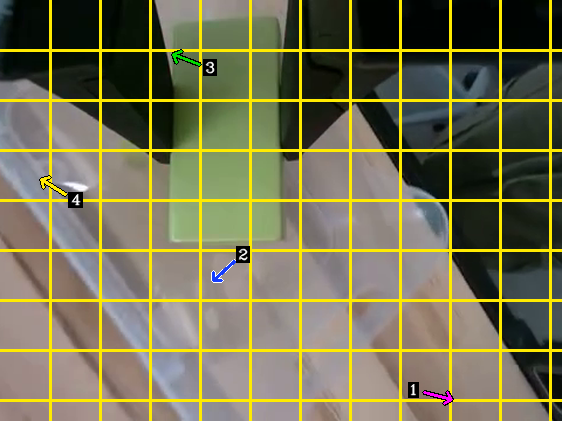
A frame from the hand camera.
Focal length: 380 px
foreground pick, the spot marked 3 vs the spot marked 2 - The spot marked 3.
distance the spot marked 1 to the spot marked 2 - 0.184 m.
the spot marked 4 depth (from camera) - 0.187 m.
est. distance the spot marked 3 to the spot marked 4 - 0.130 m.
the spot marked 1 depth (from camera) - 0.260 m.
